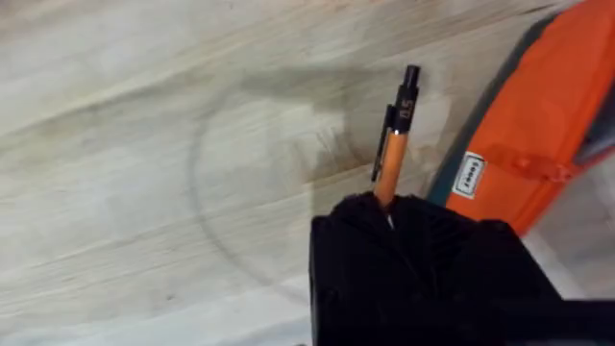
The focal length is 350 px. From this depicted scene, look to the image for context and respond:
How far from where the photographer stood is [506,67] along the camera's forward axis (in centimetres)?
32.2

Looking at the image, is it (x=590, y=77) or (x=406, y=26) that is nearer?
(x=590, y=77)

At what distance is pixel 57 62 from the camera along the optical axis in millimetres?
339

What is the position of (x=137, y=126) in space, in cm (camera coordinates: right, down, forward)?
(-16.5, -4.9, 34.5)

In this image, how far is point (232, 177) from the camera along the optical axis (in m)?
0.349

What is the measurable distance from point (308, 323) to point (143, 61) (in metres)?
0.311

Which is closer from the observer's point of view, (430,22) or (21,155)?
(430,22)

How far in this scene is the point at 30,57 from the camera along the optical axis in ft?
1.114

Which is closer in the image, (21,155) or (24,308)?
(21,155)

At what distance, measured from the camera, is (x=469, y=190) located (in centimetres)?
29.4

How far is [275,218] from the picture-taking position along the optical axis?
0.354 metres

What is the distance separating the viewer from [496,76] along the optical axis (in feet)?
1.061

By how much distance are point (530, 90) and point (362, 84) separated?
135 mm

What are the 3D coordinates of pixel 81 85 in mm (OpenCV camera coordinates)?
(-218, -89, 342)

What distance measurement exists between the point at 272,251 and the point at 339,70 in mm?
191

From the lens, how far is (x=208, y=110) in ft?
1.116

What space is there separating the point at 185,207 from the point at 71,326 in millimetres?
190
